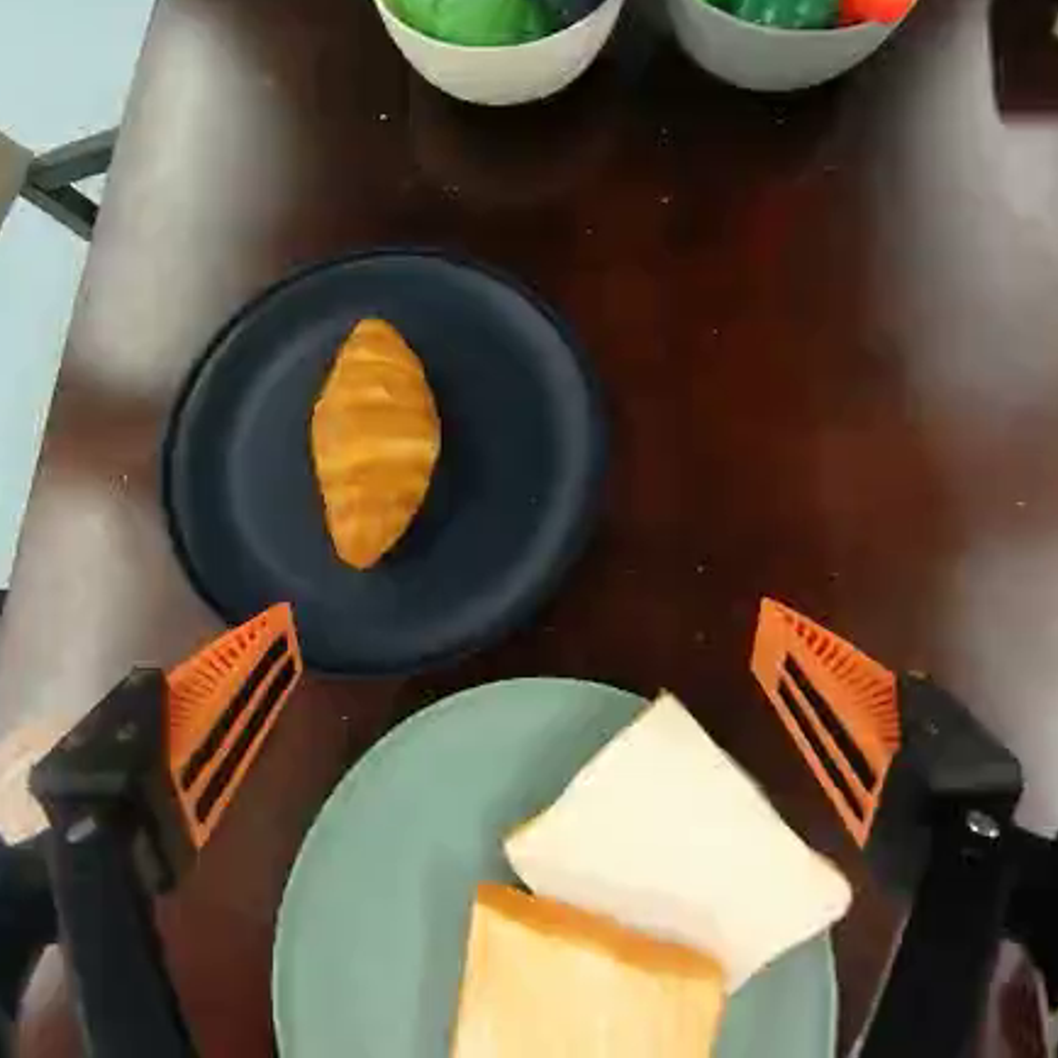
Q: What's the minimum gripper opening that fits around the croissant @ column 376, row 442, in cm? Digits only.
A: 6.8
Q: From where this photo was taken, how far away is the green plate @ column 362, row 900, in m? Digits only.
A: 0.286
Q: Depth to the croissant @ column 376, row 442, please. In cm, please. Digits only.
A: 30.1
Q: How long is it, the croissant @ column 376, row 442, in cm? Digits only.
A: 13.7
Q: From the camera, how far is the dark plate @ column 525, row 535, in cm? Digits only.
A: 32.6
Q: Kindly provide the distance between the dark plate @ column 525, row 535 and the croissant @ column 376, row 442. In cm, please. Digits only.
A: 9.5
